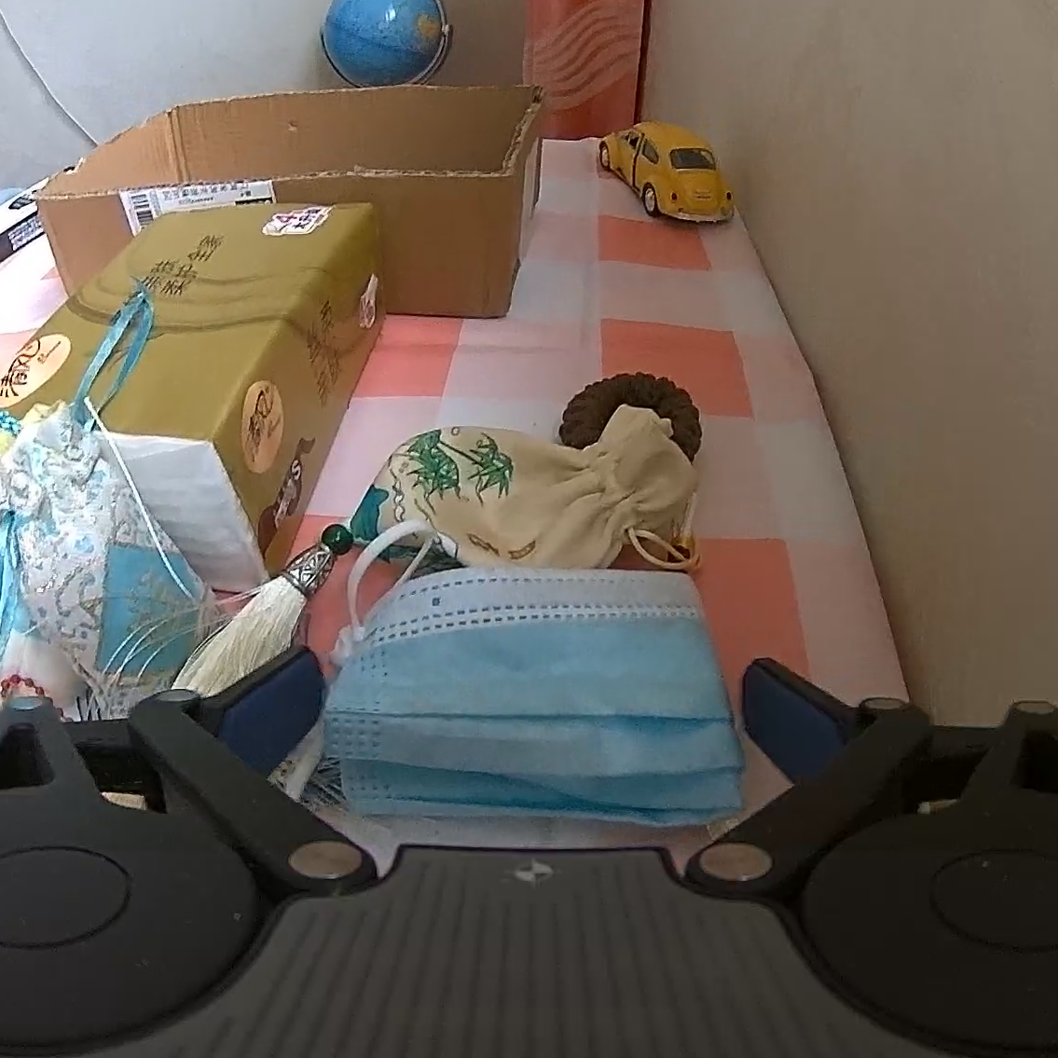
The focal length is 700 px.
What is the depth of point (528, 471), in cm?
18.3
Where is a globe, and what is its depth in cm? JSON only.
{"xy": [382, 25], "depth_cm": 86.6}
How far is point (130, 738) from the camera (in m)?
0.076
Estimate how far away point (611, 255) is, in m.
0.322
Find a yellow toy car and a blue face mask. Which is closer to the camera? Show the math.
Yellow toy car: pixel (667, 164), depth ≈ 34.4 cm
Blue face mask: pixel (501, 690), depth ≈ 12.1 cm
Depths: 12.1 < 34.4
Closer: blue face mask
